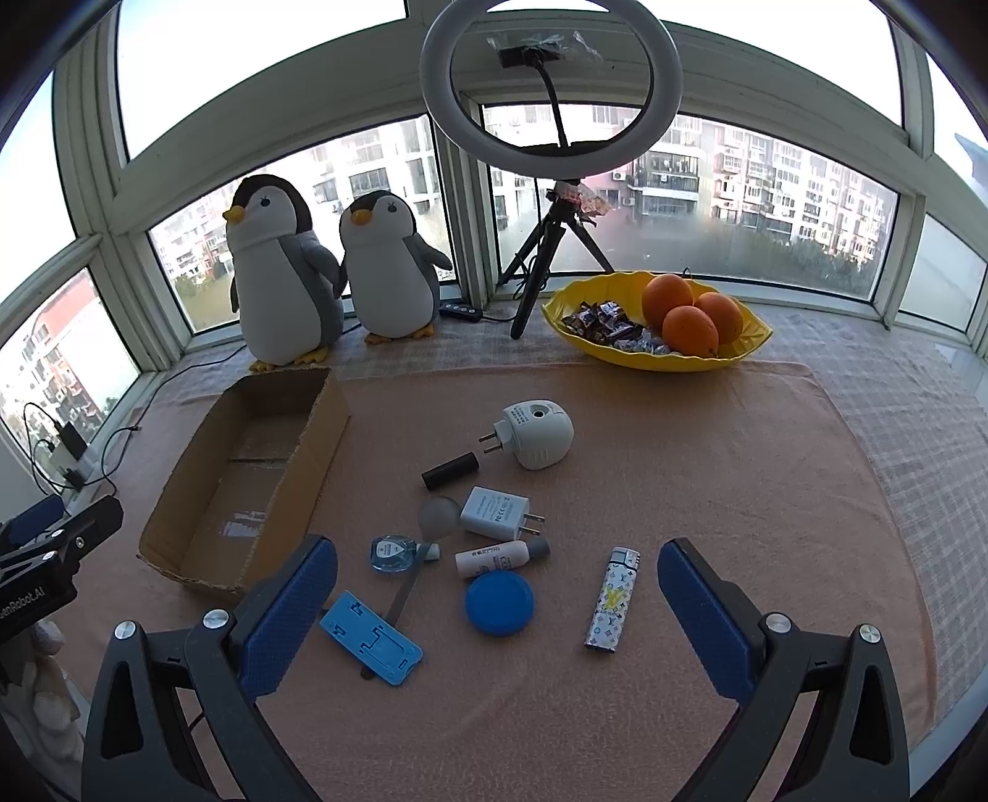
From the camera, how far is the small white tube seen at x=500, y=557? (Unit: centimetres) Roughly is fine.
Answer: 27 centimetres
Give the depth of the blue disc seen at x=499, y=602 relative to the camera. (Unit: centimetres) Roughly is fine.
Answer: 25 centimetres
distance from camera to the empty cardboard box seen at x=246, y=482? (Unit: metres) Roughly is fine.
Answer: 0.37 metres
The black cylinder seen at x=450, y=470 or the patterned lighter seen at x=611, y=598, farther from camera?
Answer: The black cylinder
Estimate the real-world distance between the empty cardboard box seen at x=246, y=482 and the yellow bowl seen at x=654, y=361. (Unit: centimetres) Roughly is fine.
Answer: 47 centimetres
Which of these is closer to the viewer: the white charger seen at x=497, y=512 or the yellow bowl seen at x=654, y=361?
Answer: The white charger
